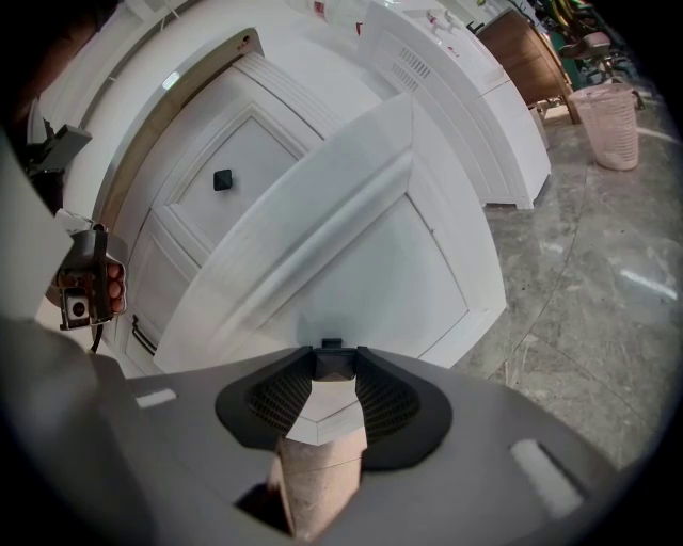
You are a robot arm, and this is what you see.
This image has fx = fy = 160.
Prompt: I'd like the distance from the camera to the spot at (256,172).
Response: approximately 8.3 in

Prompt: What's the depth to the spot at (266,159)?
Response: approximately 8.2 in

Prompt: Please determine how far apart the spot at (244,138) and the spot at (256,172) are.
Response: approximately 2.6 in

